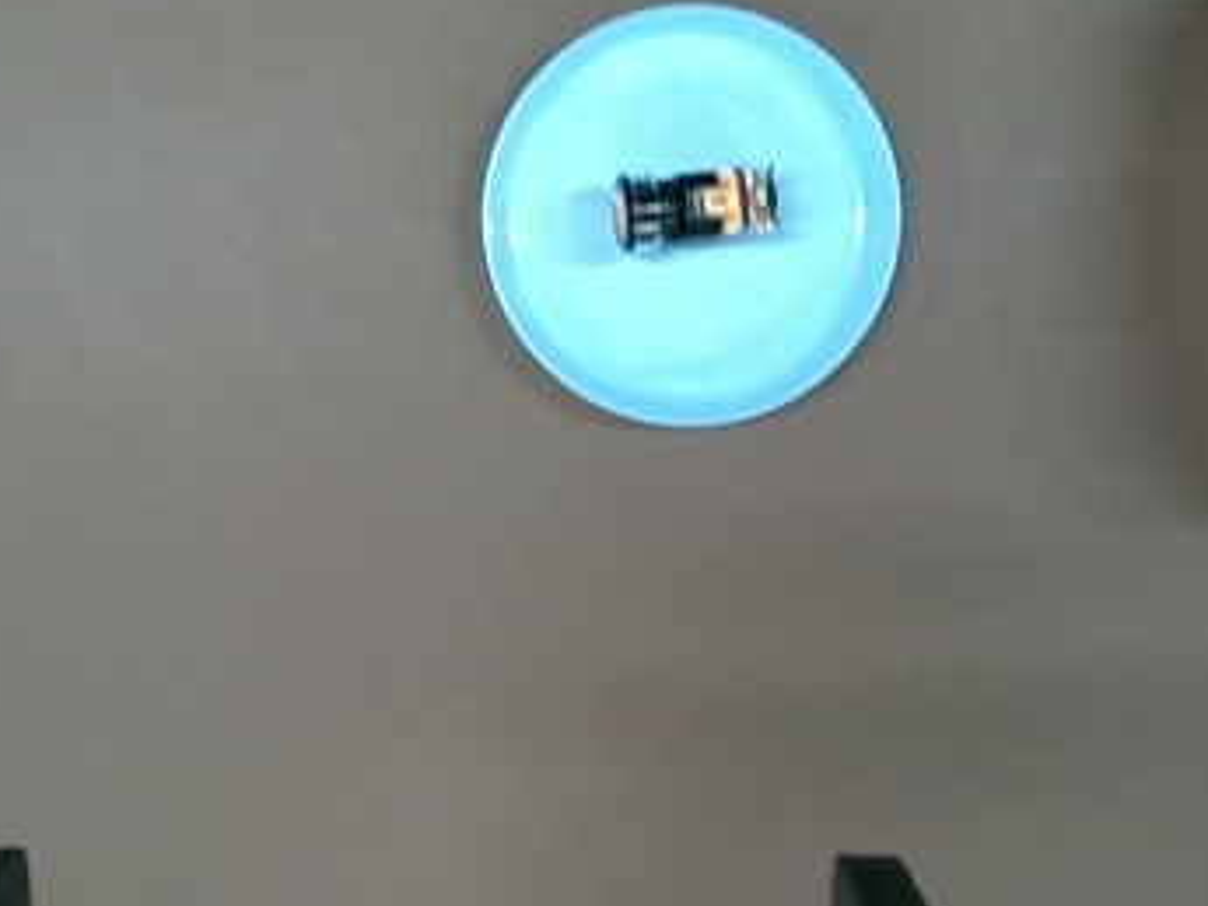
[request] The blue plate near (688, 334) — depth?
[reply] Somewhere near 61.7 cm.
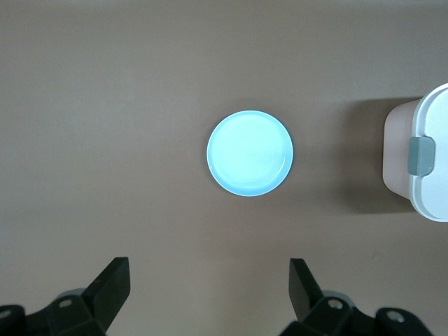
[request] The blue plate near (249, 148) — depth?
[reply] Somewhere near 59.5 cm.
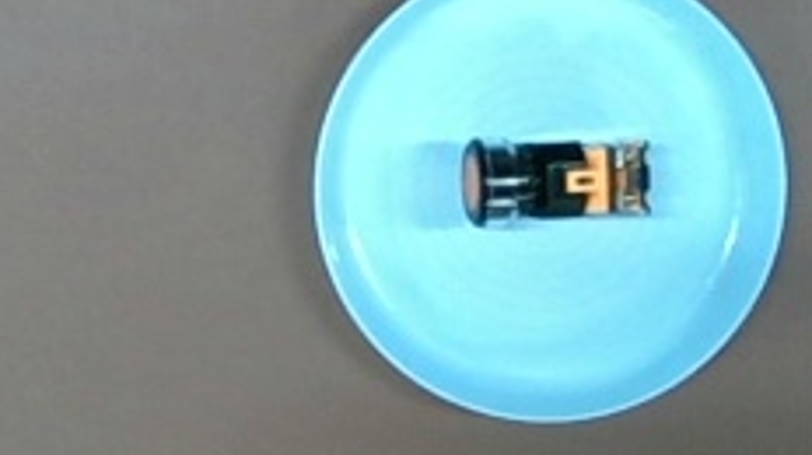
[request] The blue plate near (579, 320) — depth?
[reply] Somewhere near 54.9 cm.
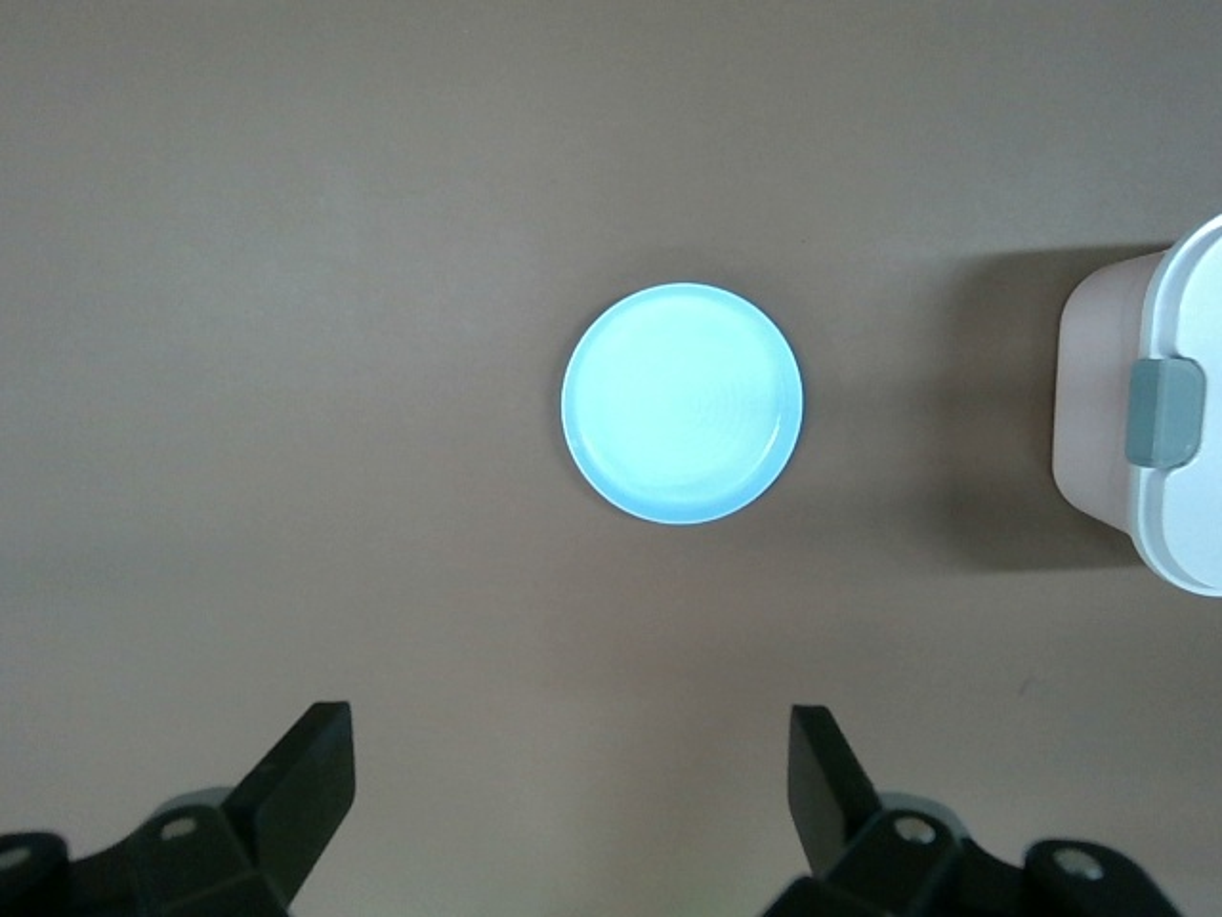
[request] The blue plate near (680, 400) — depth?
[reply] Somewhere near 58.2 cm.
